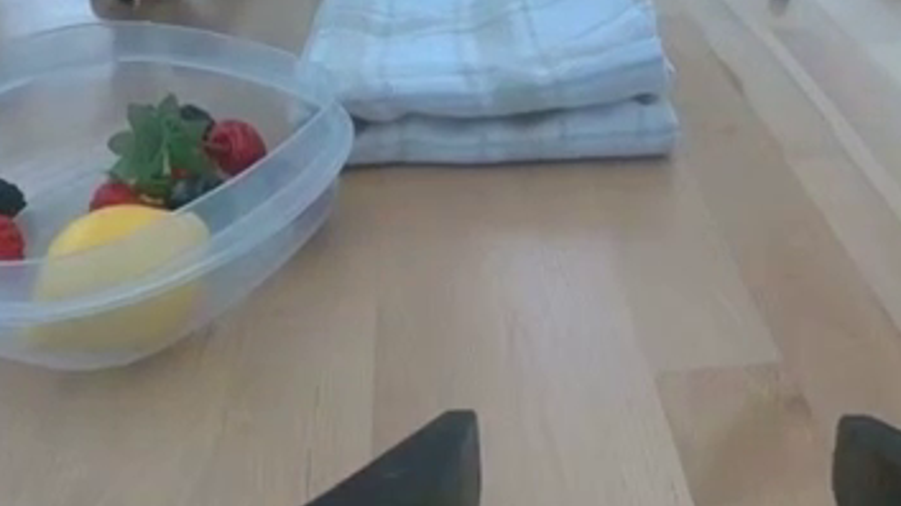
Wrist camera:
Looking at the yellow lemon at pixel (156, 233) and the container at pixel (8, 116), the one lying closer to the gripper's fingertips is the yellow lemon.
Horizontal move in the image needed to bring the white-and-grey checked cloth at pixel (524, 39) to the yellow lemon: left.
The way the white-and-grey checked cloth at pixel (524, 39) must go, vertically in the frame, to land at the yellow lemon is down.
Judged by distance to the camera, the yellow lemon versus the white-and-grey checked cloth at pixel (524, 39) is closer.
